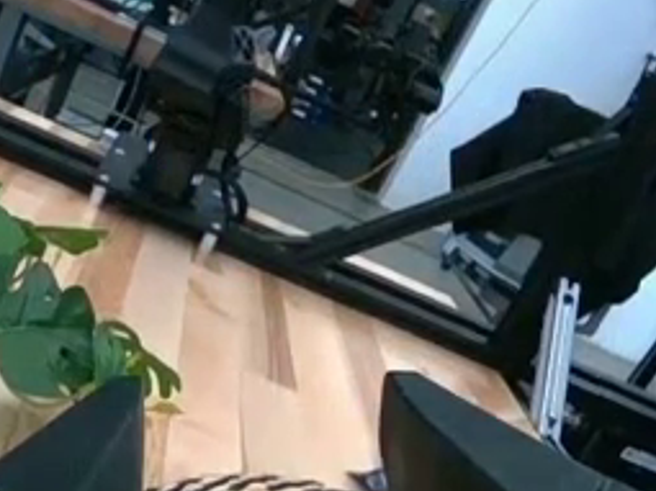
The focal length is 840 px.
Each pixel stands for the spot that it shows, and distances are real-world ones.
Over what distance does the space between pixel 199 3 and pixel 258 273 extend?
0.246 metres

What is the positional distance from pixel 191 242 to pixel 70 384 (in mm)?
485

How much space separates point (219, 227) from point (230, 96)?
0.125m

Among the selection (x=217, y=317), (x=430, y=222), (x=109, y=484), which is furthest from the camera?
(x=430, y=222)

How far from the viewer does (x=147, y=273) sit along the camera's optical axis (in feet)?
2.126

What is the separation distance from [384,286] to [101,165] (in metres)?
0.307

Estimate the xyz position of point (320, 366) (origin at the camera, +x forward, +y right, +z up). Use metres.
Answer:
(0.645, -0.008, -0.093)

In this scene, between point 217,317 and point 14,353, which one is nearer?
point 14,353

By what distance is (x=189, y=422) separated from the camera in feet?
1.562

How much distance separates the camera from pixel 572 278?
81.7cm

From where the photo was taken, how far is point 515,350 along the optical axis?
2.767ft

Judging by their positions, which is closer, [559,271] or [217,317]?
[217,317]

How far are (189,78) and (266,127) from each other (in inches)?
3.21

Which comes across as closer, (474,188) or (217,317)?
(217,317)

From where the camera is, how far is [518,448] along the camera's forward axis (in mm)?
84

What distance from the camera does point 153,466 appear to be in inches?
16.54

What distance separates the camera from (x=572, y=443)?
0.887m

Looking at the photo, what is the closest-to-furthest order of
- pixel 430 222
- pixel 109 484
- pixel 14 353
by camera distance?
pixel 109 484 < pixel 14 353 < pixel 430 222

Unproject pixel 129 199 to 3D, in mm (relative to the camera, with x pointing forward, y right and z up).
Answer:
(744, -182, 42)

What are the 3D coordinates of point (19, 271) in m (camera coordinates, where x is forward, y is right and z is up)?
(0.287, -0.111, -0.009)

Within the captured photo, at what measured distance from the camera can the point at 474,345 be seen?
0.849 metres

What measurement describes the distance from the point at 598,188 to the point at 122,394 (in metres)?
0.740

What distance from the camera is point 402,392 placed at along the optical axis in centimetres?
10.1
